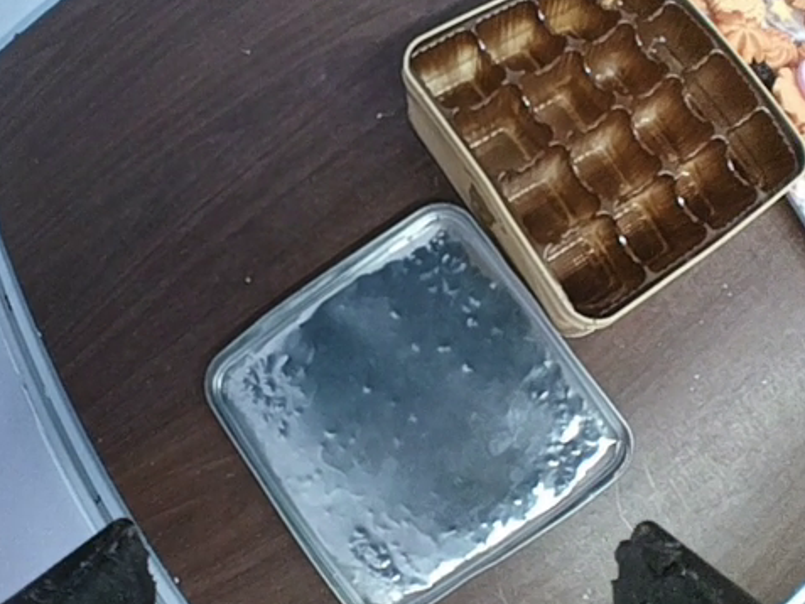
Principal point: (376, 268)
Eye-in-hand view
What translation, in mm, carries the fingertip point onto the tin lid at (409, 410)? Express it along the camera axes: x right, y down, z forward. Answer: (16, 26, 216)
